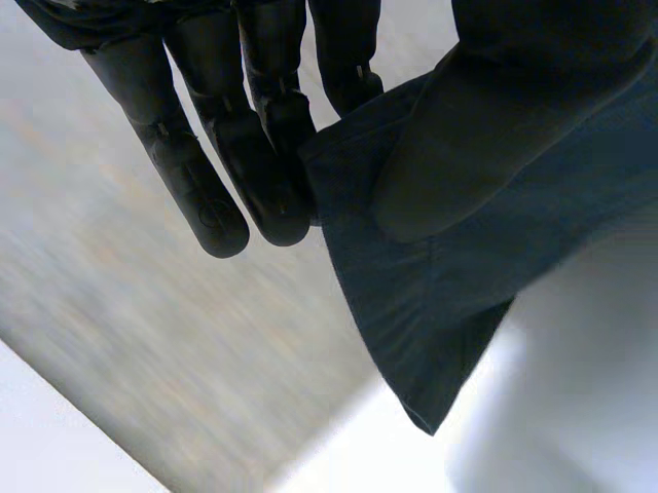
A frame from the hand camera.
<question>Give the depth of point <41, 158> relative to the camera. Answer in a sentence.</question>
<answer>The estimated depth of point <41, 158> from the camera is 55.1 centimeters.</answer>
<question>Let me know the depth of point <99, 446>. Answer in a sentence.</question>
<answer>In camera coordinates, point <99, 446> has a depth of 53.8 centimeters.</answer>
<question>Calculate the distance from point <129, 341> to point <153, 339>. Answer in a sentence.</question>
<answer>As the crow flies, point <129, 341> to point <153, 339> is 3.4 centimeters.</answer>
